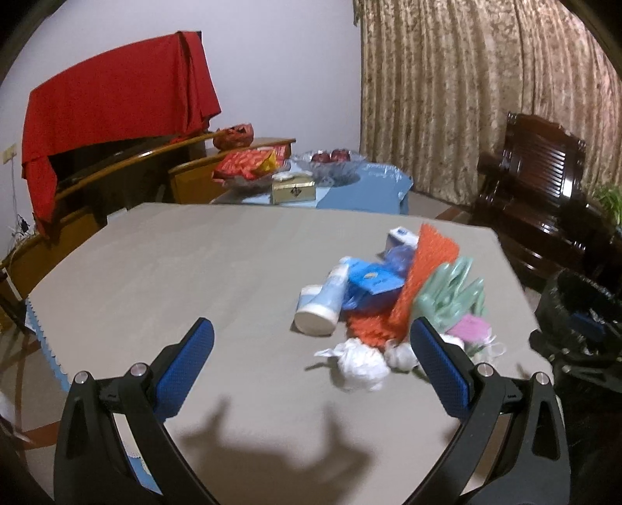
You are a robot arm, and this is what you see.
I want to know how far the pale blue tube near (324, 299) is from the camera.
26.6 cm

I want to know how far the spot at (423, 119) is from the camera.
178.0 cm

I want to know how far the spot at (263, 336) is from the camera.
28.4 cm

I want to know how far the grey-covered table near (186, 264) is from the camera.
42.2 cm

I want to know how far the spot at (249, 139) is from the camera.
129.0 cm

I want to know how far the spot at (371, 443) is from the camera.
16.6 cm

